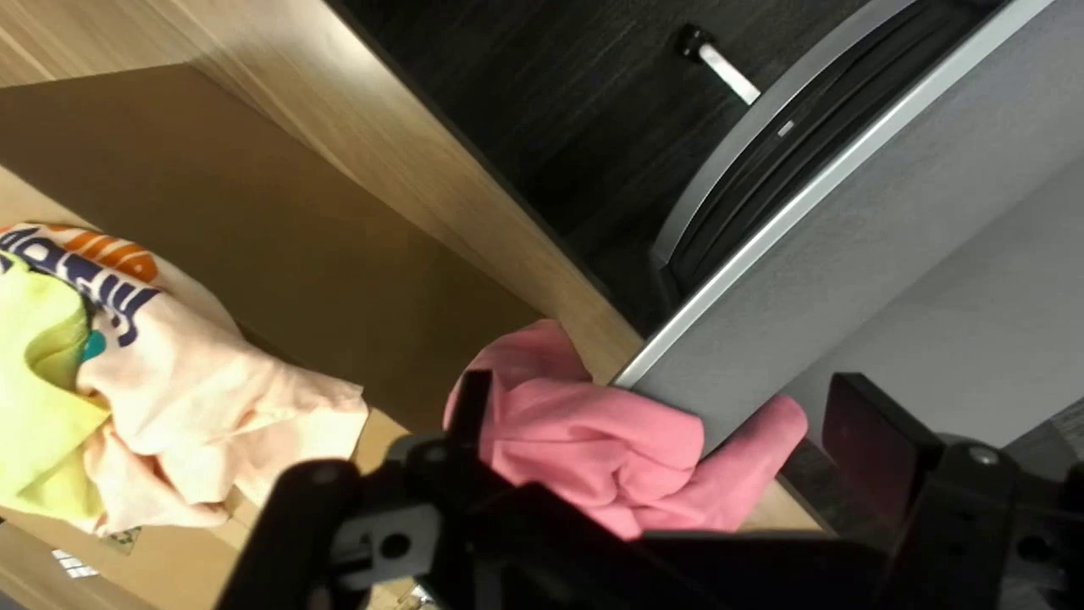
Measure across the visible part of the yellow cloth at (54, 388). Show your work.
Physical size: about 16.5 cm
Edge pixels: (54, 279), (54, 517)
Size in pixels = 517 - 279 = 238 px
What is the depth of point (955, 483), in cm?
10.4
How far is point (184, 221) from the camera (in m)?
0.454
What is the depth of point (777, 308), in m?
0.267
